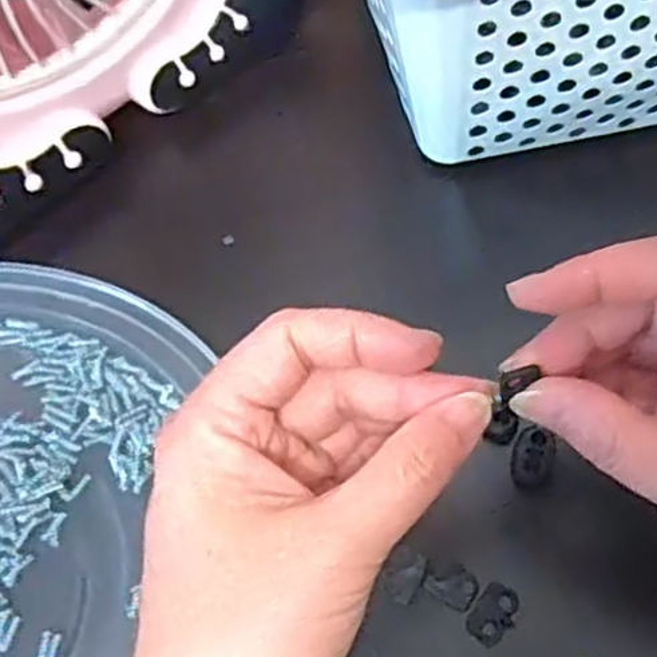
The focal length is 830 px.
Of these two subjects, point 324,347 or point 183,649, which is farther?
point 324,347

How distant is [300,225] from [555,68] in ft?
0.53

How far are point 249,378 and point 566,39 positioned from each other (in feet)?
0.56

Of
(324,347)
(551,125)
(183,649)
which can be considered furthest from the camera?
(551,125)

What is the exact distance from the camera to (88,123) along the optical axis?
1.207 feet

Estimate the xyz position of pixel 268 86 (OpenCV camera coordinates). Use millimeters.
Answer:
(-26, -115, 404)

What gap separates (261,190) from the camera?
1.373 feet

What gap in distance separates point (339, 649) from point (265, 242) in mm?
252

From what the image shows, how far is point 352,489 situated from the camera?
0.21 m

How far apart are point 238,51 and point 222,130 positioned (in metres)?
0.04

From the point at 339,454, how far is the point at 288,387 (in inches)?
1.34

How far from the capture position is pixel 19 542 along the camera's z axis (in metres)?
0.31

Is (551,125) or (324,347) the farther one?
(551,125)

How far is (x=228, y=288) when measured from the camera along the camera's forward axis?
1.392 ft

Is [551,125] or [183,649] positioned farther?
[551,125]

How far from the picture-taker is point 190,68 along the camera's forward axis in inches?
14.96

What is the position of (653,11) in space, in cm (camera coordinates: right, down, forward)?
(11.6, -11.4, 27.6)

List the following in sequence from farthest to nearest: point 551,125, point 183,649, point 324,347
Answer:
1. point 551,125
2. point 324,347
3. point 183,649

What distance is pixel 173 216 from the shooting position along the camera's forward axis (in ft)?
1.33

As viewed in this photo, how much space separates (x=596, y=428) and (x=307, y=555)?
7.9cm

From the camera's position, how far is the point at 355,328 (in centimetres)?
22.6

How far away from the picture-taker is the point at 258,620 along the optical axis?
19.5 centimetres

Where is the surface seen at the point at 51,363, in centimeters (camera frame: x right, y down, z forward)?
(-10.0, 1.3, 33.7)
